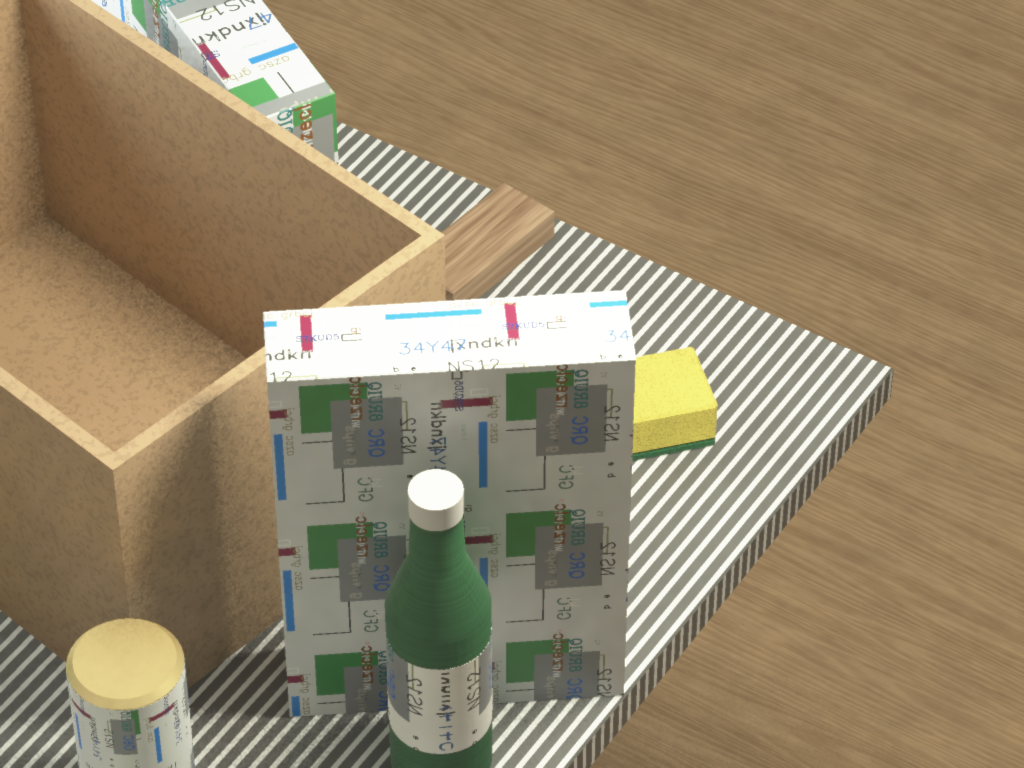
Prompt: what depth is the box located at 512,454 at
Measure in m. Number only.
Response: 2.00

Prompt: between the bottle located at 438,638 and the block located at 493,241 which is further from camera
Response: block

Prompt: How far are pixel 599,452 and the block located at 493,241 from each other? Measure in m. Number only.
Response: 0.42

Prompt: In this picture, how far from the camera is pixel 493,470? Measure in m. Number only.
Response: 2.01

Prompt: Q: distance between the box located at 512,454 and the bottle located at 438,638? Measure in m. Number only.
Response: 0.11

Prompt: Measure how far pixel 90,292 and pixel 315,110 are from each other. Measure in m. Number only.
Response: 0.25

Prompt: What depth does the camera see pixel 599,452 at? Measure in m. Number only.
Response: 2.01

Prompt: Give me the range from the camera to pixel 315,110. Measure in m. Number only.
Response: 2.24

